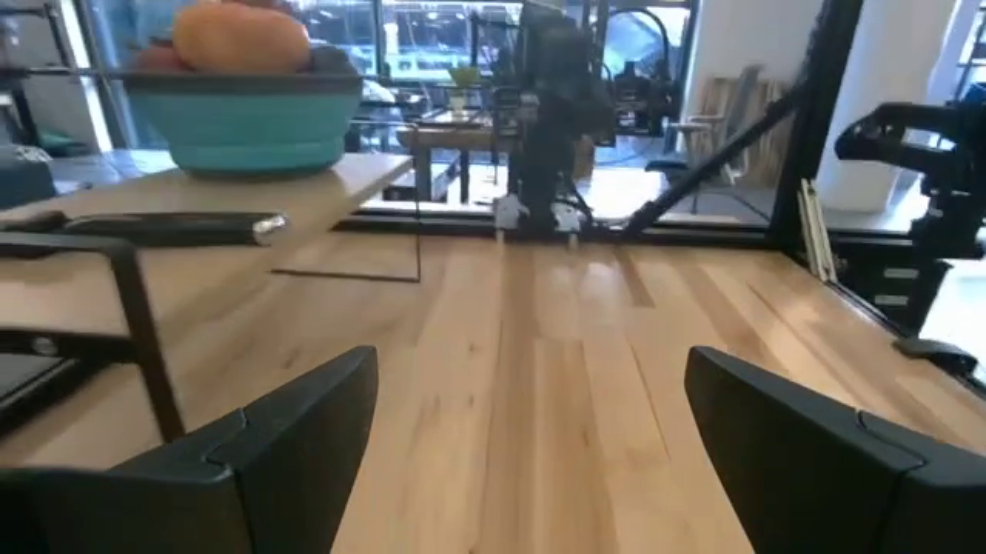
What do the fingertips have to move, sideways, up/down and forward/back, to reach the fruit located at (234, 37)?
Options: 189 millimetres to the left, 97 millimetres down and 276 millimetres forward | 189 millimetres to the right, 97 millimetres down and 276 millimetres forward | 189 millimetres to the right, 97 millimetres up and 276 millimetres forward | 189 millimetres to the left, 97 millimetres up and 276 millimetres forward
189 millimetres to the left, 97 millimetres up and 276 millimetres forward
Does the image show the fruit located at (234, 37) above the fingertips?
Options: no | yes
yes
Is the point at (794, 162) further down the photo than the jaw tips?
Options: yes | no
no
